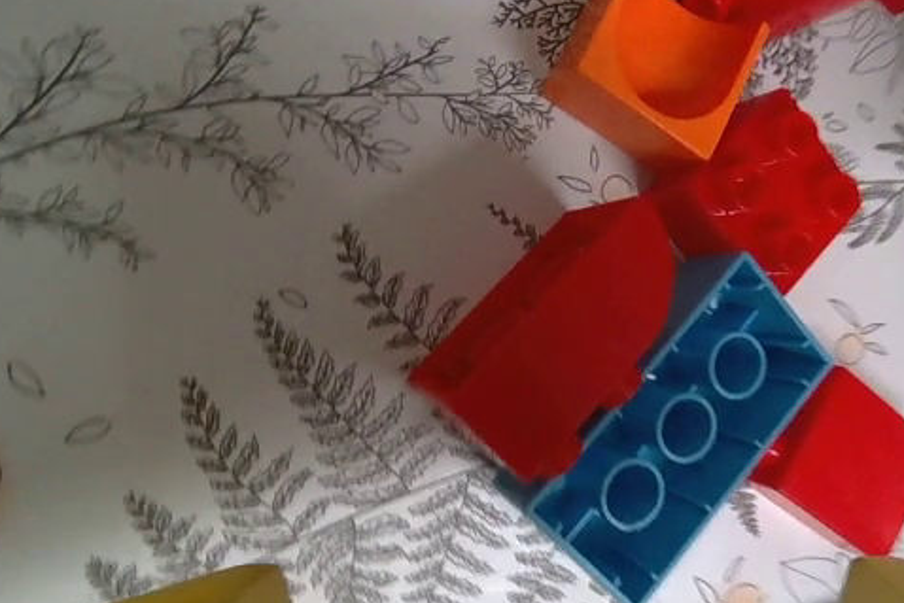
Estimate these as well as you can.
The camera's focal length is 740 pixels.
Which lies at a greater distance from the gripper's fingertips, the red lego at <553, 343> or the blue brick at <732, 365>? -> blue brick
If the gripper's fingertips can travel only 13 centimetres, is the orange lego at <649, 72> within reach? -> yes
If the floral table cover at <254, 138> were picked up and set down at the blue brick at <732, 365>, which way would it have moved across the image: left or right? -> right
